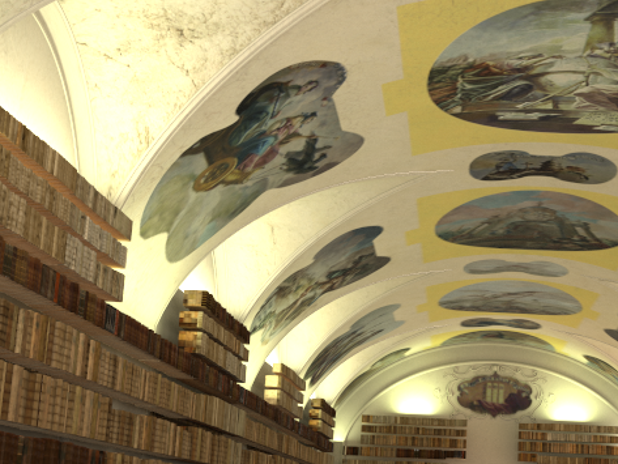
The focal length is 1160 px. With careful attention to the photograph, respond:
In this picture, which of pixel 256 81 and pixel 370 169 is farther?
pixel 370 169

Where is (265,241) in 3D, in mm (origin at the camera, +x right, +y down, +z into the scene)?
(-735, 164, 20314)

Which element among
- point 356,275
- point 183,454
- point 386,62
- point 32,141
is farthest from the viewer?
point 356,275

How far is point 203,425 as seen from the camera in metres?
17.7

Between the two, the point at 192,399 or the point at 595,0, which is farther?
the point at 192,399

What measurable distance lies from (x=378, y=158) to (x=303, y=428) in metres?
12.4

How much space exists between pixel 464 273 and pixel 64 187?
56.6ft

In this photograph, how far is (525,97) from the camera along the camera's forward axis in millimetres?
15819

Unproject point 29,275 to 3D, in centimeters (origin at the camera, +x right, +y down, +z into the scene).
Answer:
(-237, 38, 1017)

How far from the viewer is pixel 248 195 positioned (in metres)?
16.3

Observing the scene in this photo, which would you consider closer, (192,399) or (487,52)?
(487,52)

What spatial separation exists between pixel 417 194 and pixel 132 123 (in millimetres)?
7850

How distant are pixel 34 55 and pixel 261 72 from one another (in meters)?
2.49

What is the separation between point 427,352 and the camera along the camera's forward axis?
37.9m

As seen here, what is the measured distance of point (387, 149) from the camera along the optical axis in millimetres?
17261

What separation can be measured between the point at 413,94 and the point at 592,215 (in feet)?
23.7

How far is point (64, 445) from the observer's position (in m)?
11.1

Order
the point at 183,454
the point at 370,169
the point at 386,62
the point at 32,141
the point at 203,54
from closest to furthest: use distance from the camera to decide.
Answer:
the point at 32,141 < the point at 203,54 < the point at 386,62 < the point at 183,454 < the point at 370,169

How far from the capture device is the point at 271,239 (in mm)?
20286

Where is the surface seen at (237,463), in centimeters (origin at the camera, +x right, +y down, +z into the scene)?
(-122, 394, 1978)

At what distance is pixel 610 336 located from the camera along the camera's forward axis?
31.4 metres

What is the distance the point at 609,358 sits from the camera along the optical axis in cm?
3433

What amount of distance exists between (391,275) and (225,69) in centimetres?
1342
